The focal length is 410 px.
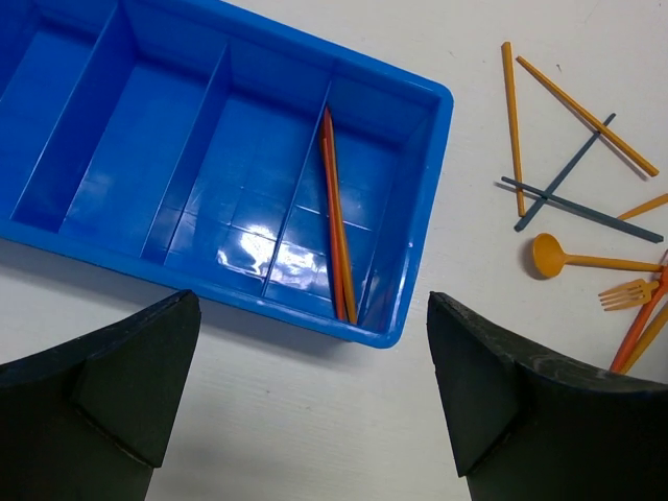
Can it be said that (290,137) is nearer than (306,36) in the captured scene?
No

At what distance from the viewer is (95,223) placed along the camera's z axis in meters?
0.317

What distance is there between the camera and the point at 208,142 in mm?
339

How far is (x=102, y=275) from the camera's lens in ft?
1.026

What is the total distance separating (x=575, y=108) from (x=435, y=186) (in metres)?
0.252

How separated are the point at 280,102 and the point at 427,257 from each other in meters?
0.188

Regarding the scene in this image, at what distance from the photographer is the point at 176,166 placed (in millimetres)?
282

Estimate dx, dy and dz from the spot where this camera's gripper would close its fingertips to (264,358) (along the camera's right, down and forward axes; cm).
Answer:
(-4.3, 6.5, 17.4)

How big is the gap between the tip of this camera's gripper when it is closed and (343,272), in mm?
184

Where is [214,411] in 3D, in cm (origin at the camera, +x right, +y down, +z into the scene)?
(-8.5, 11.9, 30.9)

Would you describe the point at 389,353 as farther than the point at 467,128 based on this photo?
No

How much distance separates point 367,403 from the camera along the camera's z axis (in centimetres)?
33.1

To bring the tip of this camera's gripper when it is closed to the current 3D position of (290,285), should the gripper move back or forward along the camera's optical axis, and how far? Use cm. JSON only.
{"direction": "forward", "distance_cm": 18.5}

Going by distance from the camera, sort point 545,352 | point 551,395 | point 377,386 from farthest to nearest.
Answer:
point 377,386
point 545,352
point 551,395

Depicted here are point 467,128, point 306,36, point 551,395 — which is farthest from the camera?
point 467,128

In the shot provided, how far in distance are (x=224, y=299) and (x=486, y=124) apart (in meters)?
0.312

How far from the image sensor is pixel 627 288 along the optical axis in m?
0.391

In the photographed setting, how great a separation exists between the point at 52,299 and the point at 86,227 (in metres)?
0.059

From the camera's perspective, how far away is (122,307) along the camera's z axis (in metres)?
0.312

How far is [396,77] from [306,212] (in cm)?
12.6

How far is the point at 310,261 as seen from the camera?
0.341m

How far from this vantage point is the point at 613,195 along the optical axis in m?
0.416

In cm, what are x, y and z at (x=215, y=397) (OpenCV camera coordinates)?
(-8.4, 10.9, 31.2)

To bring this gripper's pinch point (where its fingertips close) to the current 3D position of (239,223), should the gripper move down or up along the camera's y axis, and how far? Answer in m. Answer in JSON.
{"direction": "up", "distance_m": 0.042}

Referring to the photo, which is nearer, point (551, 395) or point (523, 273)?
point (551, 395)

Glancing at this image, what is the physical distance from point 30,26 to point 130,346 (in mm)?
360

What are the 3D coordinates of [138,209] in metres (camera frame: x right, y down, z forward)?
(-0.149, -0.036, 0.324)
